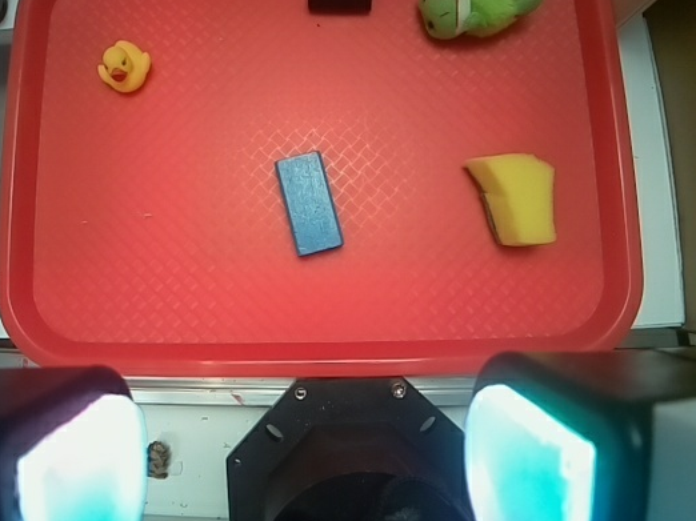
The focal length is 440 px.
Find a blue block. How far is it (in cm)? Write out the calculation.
Position in the image: (308, 204)
Edges: (297, 156), (321, 252)
Size in the image = sqrt((321 - 297)**2 + (252 - 156)**2) = 99 px
True size ~ 6.3 cm
Depth = focal length * true size / size in the image = 440 * 6.3 / 99 = 28.0 cm
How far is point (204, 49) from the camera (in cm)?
30.5
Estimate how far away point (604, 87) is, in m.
0.280
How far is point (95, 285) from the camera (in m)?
0.293
